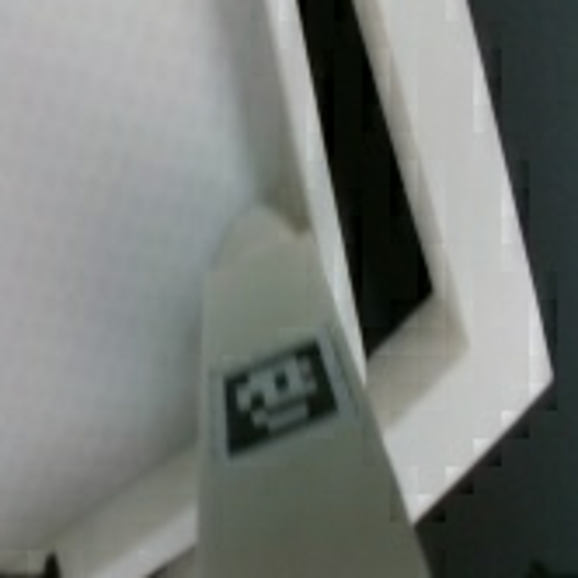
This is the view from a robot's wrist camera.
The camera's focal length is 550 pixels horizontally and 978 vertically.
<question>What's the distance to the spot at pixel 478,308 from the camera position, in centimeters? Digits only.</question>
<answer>16.5</answer>
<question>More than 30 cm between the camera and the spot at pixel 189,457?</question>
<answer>no</answer>
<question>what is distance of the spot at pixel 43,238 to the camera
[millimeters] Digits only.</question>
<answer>171</answer>
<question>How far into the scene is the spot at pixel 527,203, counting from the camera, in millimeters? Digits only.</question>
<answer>191</answer>
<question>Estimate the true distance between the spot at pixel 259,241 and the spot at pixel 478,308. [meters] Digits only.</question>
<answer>0.065</answer>
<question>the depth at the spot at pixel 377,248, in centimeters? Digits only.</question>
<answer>18.5</answer>
